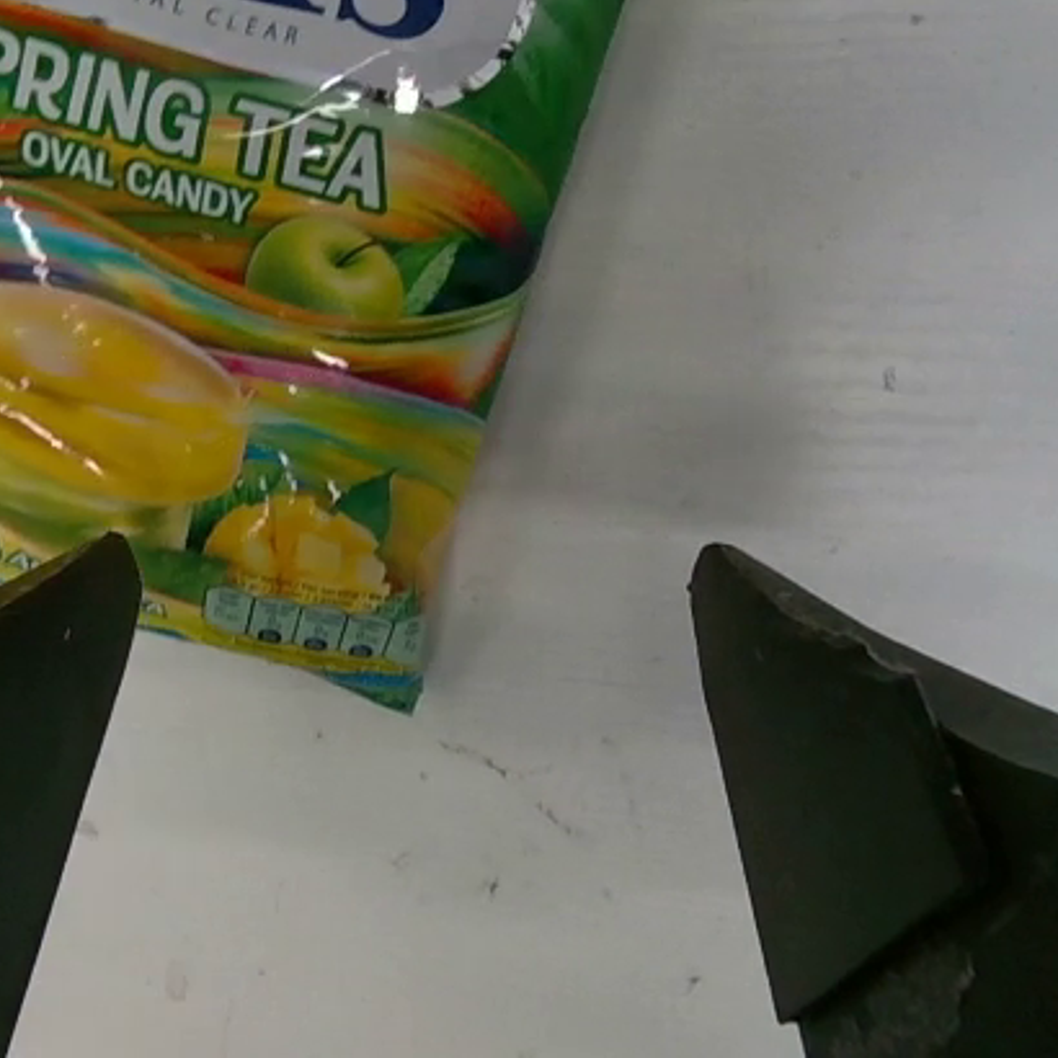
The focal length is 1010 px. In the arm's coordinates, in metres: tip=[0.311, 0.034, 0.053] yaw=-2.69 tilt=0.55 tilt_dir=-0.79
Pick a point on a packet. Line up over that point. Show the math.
Packet: at (163, 127)
Going straight down, the gripper lands at: (448, 497)
Error right in the picture ≈ -0.041 m
Error up in the picture ≈ 0.061 m
Picture right, in the arm's axes = (cos(yaw), sin(yaw)) = (cos(-2.69), sin(-2.69)) = (-0.900, -0.436)
Picture up, in the arm's axes = (-sin(yaw), cos(yaw)) = (0.436, -0.900)
Move = error right × picture right + error up × picture up = -0.041 × (-0.900, -0.436) + 0.061 × (0.436, -0.900) = (0.063, -0.037) m
Target = tip + move = (0.311, 0.034) + (0.063, -0.037) = (0.374, -0.003) m
Distance to move = √(0.063² + (-0.037)²) = 0.073 m
Already lined up (within 0.02 m)? 0.073 ≥ 0.02, so no
